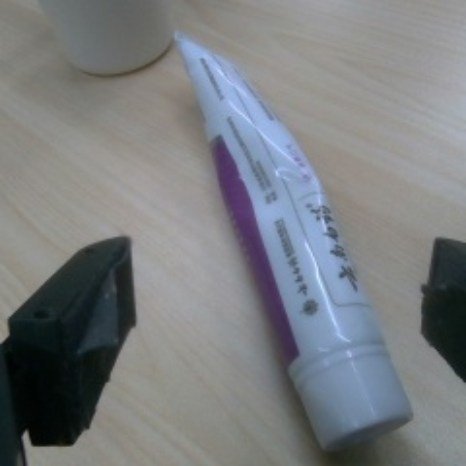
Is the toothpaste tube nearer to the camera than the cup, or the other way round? Pretty sure it's the toothpaste tube.
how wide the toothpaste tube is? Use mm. 32 mm or so.
